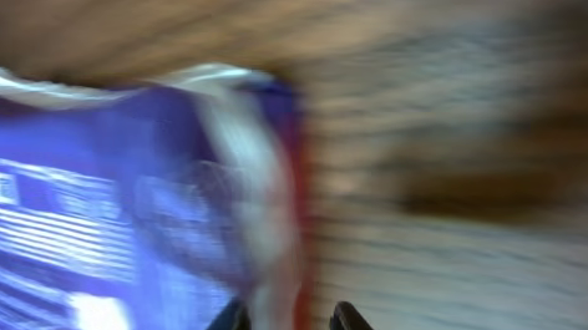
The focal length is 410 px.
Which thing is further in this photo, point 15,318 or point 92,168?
point 15,318

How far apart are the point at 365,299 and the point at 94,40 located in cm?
13.3

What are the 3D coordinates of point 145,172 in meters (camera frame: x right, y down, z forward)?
(-0.031, 0.002, 0.085)

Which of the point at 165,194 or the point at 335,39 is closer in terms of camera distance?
the point at 165,194

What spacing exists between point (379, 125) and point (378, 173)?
0.044 feet

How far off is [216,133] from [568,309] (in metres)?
0.095

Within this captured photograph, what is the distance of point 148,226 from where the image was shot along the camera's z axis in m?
0.087

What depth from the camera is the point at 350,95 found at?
0.358 feet

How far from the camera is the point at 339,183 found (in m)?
0.118

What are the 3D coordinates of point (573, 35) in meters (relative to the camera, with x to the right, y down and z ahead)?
(0.057, -0.027, 0.084)

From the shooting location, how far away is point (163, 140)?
84 mm

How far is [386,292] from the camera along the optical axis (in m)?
0.121

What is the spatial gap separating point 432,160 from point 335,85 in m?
0.032

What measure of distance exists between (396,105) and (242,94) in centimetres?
3.9

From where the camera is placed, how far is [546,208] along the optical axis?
95 millimetres

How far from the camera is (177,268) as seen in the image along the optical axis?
89mm

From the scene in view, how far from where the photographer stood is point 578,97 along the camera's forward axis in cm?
8.6

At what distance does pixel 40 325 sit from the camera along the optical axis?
0.111 metres

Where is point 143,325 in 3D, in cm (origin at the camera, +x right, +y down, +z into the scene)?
(-3.5, 3.8, 9.3)

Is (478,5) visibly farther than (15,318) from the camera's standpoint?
No

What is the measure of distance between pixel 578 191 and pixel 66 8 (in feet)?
0.572
